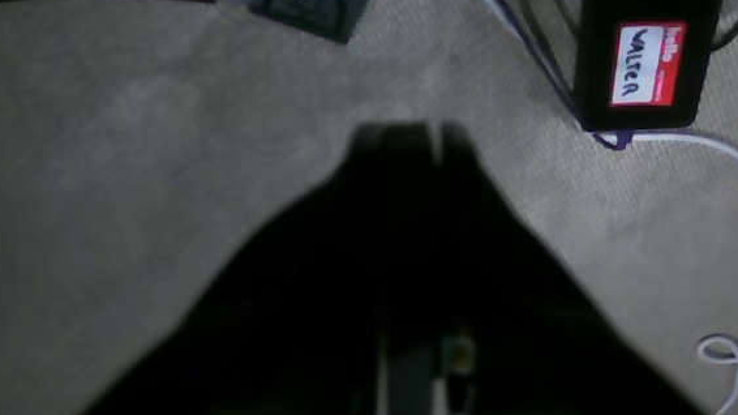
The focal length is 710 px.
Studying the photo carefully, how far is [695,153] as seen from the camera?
2.223ft

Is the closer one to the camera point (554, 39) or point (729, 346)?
point (554, 39)

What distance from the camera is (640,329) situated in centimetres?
83.9

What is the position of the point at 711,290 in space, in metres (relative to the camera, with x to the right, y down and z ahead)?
(0.388, 0.093, 0.789)

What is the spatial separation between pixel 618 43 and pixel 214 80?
0.35 meters

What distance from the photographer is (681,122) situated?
0.56 meters

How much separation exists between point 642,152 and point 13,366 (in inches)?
31.05

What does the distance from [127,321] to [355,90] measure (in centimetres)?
41.9

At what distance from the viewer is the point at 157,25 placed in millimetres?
620

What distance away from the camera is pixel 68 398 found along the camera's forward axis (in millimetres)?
947

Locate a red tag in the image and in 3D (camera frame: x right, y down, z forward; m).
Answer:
(647, 59), at (0.211, -0.112, 0.524)

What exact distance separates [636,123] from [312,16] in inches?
10.99

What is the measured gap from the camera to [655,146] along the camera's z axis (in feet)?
2.21

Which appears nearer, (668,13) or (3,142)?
(668,13)

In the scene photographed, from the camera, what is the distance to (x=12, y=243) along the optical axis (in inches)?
31.03

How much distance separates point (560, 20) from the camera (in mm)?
586

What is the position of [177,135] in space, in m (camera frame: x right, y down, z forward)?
(-0.183, -0.071, 0.691)
